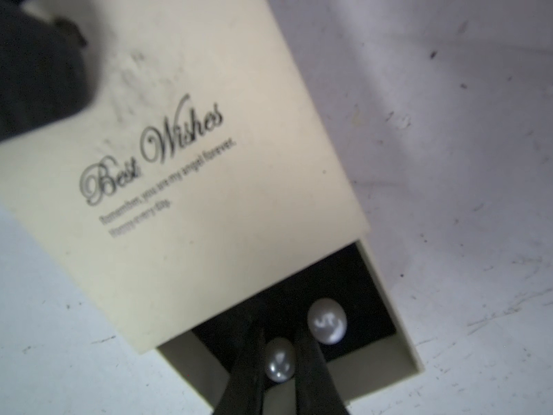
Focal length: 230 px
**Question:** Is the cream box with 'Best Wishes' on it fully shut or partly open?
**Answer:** Partly open

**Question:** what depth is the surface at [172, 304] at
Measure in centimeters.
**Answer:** Somewhere near 7.1 cm.

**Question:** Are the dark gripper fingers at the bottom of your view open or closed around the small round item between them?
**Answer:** Slightly open

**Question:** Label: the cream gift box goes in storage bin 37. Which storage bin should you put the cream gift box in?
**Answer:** Bin 37

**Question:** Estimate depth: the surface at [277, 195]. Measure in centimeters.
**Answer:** The camera is 6.1 cm from the surface at [277, 195].

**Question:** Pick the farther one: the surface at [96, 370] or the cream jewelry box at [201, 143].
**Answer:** The surface at [96, 370] lies farther out.

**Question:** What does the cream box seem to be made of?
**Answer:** It seems to be made of stiff cardboard.

